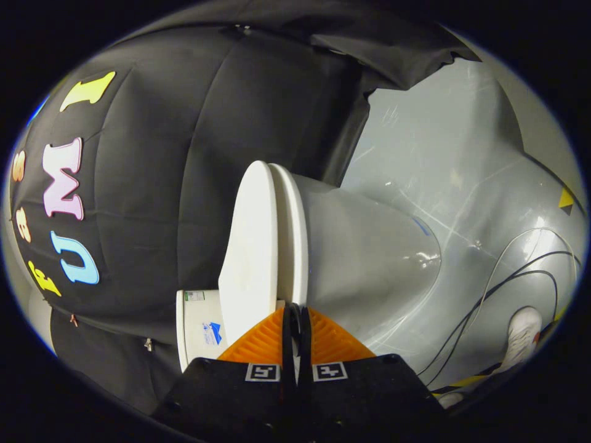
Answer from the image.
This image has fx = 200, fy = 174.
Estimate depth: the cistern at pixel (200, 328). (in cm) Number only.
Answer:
42.2
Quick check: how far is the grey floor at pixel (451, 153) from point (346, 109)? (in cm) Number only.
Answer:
46.7
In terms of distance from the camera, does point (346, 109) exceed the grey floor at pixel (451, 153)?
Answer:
Yep.
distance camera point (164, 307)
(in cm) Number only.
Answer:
77.9
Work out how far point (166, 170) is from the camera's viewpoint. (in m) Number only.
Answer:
0.549
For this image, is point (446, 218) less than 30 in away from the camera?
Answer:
Yep.
